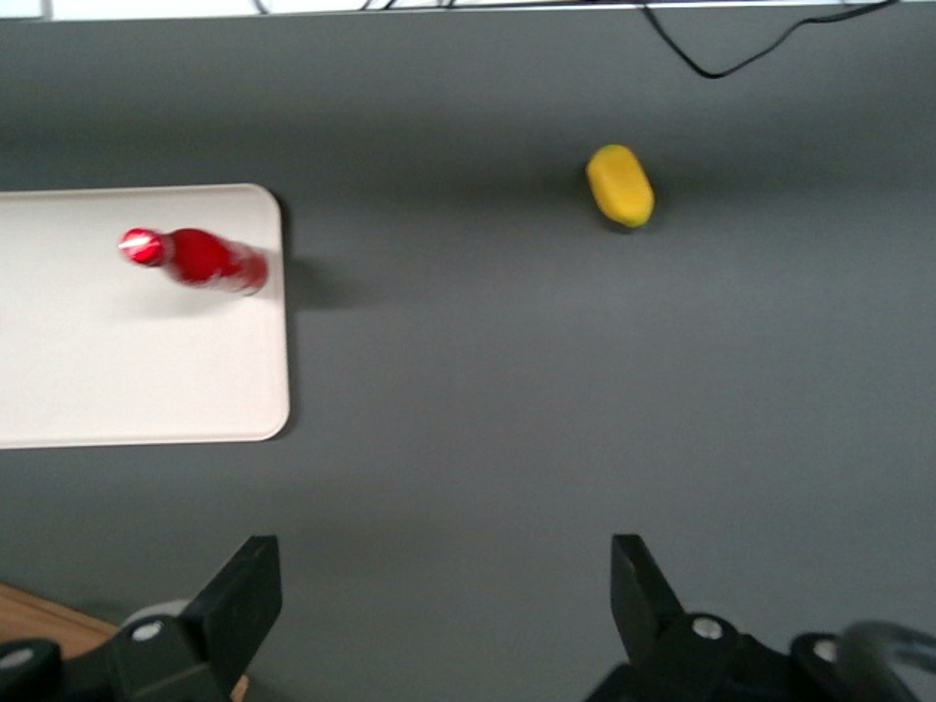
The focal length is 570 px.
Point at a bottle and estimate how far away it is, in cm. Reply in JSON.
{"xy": [199, 259], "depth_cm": 46.0}
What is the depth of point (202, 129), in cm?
58.3
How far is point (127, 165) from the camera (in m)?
0.584
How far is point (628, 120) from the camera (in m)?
0.586
